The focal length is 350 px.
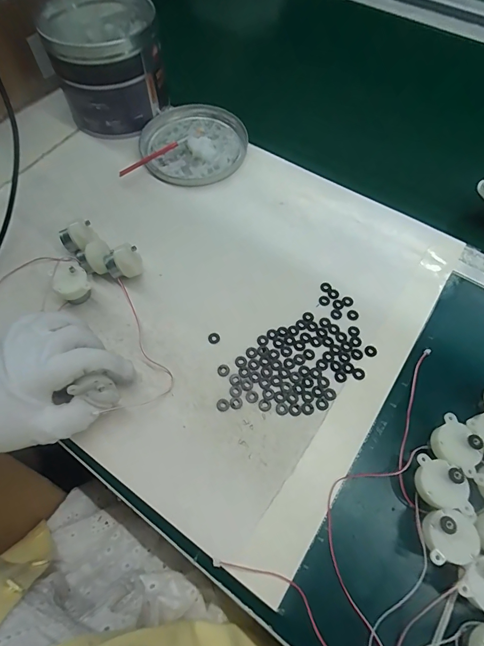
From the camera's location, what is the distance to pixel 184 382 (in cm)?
30.6

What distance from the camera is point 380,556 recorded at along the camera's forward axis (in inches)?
9.99

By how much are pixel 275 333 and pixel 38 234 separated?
0.273 m

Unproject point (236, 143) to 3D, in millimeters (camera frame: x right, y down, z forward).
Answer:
(-7, -222, 445)

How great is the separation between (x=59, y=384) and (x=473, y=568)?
0.310 meters

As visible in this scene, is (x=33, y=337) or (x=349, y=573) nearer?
(x=349, y=573)

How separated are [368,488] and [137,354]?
0.718ft

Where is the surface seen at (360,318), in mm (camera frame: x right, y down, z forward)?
(112, -3, 339)

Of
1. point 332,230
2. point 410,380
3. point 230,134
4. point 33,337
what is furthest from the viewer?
point 230,134

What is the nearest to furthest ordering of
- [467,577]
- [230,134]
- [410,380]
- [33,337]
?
[467,577] < [33,337] < [410,380] < [230,134]

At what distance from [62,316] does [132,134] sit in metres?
0.273

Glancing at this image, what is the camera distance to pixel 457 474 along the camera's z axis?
25.1cm

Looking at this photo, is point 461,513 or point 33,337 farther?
point 33,337

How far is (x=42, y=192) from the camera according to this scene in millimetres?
400

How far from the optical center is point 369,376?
1.026 feet

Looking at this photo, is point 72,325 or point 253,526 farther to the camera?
point 72,325

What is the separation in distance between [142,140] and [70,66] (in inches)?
3.93

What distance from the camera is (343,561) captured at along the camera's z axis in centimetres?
25.1

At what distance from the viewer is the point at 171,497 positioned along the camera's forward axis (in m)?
0.264

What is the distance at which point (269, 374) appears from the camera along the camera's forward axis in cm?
31.2

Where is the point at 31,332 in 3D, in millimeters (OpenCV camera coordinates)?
(-170, 8, 278)

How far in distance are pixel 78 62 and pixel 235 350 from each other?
1.108 feet

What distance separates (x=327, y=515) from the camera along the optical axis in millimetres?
262
